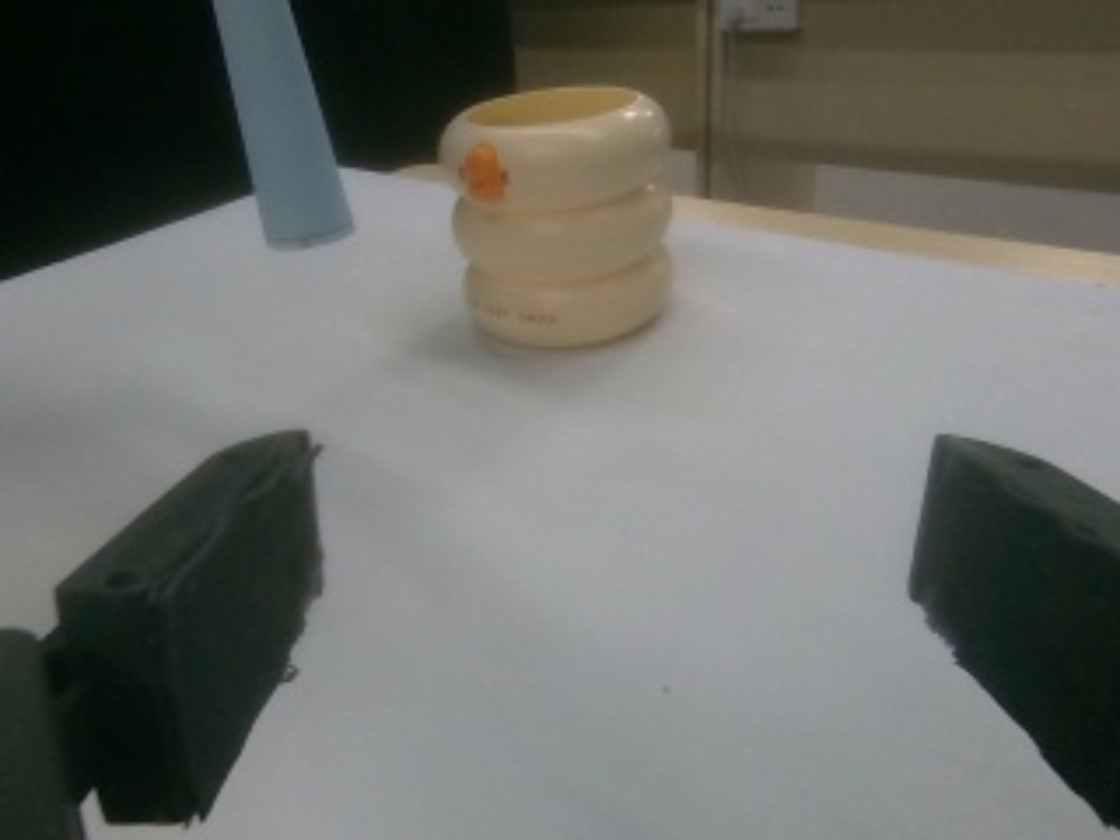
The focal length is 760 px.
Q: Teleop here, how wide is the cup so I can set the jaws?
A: I'd say 9.6 cm.
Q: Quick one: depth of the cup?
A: The depth is 31.6 cm.
